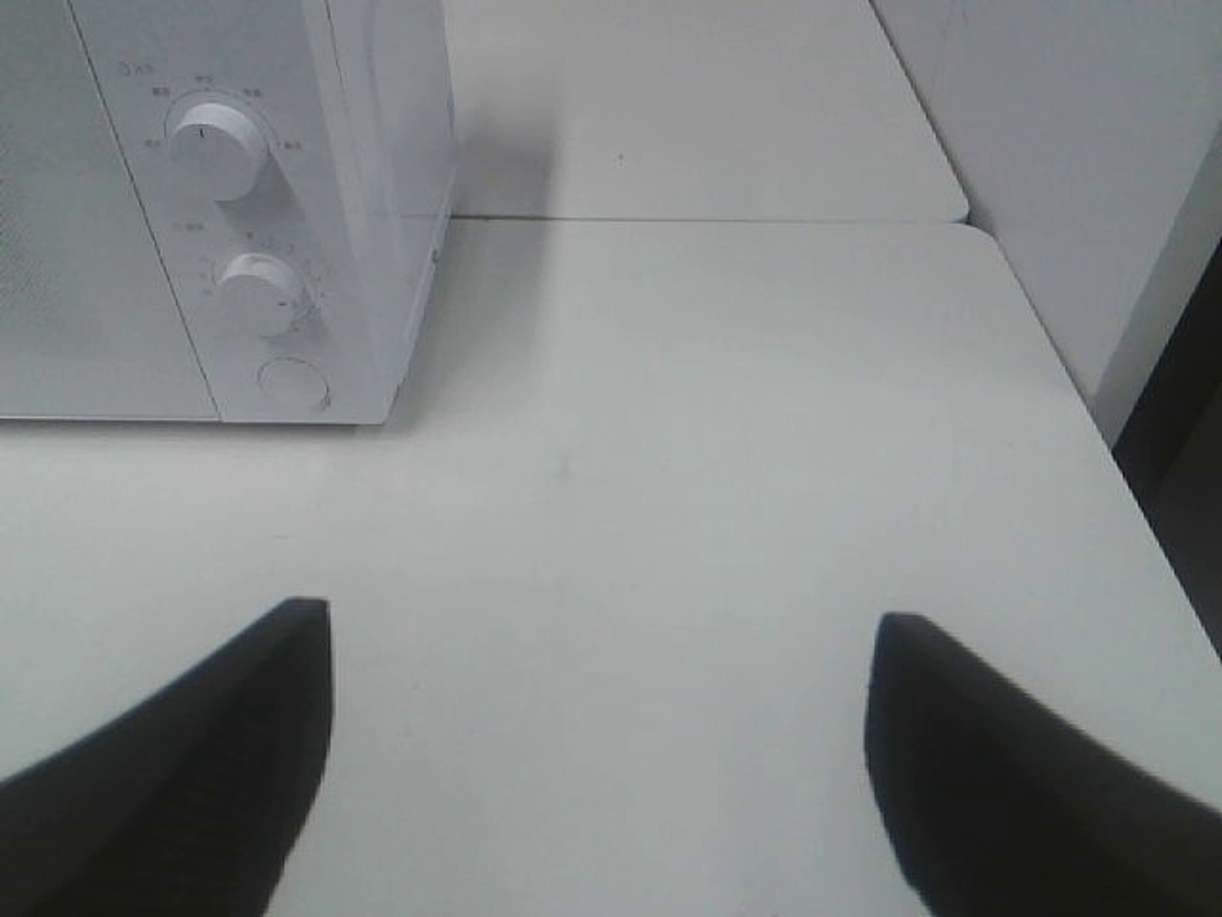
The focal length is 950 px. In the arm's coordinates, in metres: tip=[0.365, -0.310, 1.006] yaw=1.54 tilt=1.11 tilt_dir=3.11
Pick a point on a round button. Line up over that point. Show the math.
Round button: at (218, 148)
Spot straight below the gripper: below the image
Gap right in the image ≈ -0.156 m
Gap up in the image ≈ 0.298 m
Image right, in the arm's axes = (cos(yaw), sin(yaw)) = (cos(1.54), sin(1.54)) = (0.031, 1.000)
Image up, in the arm's axes = (-sin(yaw), cos(yaw)) = (-1.000, 0.031)
Move = gap right × image right + gap up × image up = -0.156 × (0.031, 1.000) + 0.298 × (-1.000, 0.031) = (-0.303, -0.147) m
Goal = tip + move = (0.365, -0.310) + (-0.303, -0.147) = (0.062, -0.457) m
Distance to move = √((-0.303)² + (-0.147)²) = 0.337 m
Lined up before the move (within 0.02 m)? 0.337 ≥ 0.02, so no
